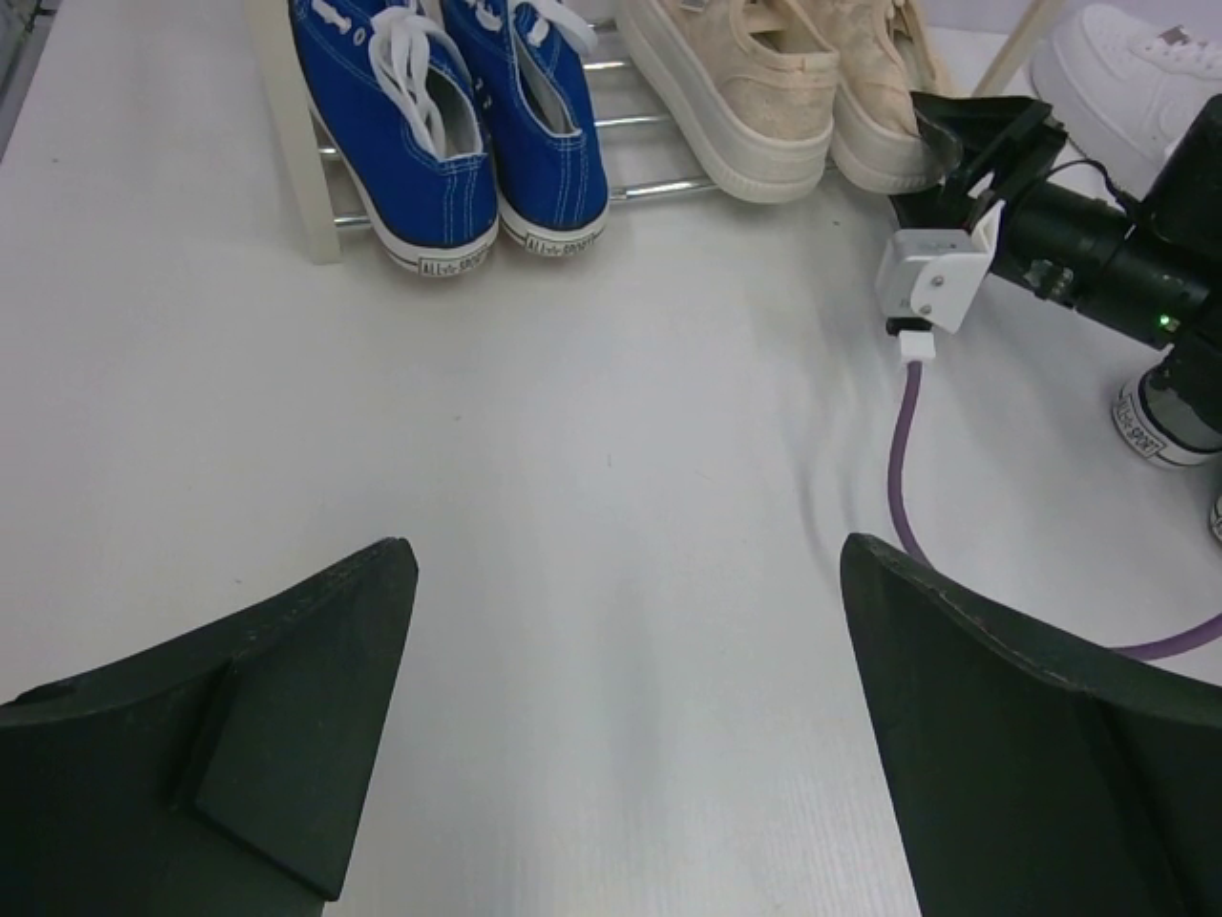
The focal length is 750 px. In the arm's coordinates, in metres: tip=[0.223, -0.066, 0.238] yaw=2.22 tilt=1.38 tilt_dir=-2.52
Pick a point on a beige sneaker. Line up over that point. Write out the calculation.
Beige sneaker: at (745, 77)
Spot straight below the gripper: (552, 736)
Gap right in the picture ≈ 0.086 m
Gap up in the picture ≈ 0.349 m
Picture right, in the arm's axes = (cos(yaw), sin(yaw)) = (cos(2.22), sin(2.22)) = (-0.605, 0.797)
Picture up, in the arm's axes = (-sin(yaw), cos(yaw)) = (-0.797, -0.605)
Move = gap right × picture right + gap up × picture up = 0.086 × (-0.605, 0.797) + 0.349 × (-0.797, -0.605) = (-0.330, -0.143) m
New position = tip + move = (0.223, -0.066) + (-0.330, -0.143) = (-0.107, -0.209) m
Distance to move = √((-0.330)² + (-0.143)²) = 0.360 m
Lined up before moving (within 0.02 m)? 0.360 ≥ 0.02, so no
